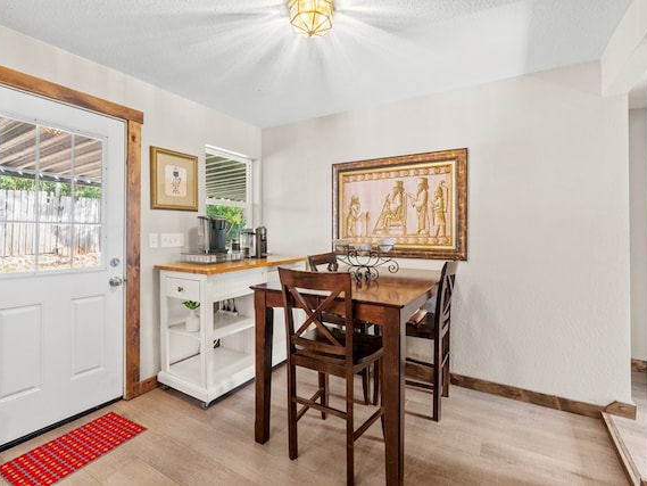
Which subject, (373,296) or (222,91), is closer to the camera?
(373,296)

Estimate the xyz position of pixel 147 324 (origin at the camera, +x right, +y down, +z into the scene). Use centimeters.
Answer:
(-137, 64, 252)

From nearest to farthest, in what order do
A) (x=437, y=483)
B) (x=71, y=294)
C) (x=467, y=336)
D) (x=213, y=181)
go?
1. (x=437, y=483)
2. (x=71, y=294)
3. (x=467, y=336)
4. (x=213, y=181)

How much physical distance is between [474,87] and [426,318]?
1798 millimetres

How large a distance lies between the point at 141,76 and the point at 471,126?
8.27 feet

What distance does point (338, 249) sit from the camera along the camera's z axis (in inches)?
112

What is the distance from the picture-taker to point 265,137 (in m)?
3.61

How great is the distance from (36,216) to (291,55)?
1869 mm

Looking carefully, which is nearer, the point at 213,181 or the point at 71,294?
the point at 71,294

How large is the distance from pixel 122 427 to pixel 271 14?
258 centimetres

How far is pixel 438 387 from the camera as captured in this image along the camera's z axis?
2.11m

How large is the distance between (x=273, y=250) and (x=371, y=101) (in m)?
1.79

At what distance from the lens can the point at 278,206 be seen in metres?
3.54

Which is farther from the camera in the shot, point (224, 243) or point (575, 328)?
point (224, 243)

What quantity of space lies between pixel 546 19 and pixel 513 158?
88 cm

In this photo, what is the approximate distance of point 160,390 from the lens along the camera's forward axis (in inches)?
99.0

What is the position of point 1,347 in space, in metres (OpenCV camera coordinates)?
(-1.81, 0.59, 1.80)

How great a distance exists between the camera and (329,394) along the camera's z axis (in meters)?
2.34

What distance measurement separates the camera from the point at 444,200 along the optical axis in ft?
8.79

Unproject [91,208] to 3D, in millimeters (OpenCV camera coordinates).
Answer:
(-1586, -233, 2205)

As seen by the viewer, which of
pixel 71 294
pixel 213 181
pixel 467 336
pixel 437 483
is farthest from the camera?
pixel 213 181

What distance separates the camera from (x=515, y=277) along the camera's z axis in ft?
8.01

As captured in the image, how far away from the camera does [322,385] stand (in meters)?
2.09
